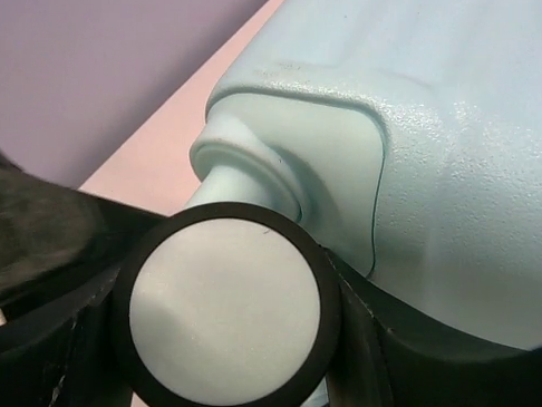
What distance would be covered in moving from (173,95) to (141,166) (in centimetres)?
13.0

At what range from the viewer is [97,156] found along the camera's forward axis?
0.58 meters

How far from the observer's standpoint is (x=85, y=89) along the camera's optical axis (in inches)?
21.09

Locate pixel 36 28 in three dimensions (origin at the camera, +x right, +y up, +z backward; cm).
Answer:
(-25.9, 19.4, -47.0)

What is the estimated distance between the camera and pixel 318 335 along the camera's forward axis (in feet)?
0.35

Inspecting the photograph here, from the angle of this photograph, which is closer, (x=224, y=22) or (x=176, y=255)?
(x=176, y=255)

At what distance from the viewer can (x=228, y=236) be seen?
4.59 inches

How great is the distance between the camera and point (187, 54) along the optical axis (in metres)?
0.63

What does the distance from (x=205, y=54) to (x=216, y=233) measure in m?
0.59

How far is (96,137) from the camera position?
0.57 metres

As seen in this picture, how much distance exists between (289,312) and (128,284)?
0.04 meters

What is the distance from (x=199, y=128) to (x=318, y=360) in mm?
466

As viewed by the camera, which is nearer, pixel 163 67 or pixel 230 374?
pixel 230 374

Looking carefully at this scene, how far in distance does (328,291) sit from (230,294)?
25 millimetres

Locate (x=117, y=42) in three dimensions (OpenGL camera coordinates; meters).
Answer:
(-0.194, 0.203, -0.545)

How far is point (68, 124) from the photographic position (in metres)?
0.54

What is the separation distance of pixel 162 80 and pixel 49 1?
17.4 cm

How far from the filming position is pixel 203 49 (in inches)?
25.31

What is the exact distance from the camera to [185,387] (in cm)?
10.1

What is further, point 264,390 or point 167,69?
point 167,69

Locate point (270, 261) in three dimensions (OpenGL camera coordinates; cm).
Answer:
(0.0, -1.5, -11.5)
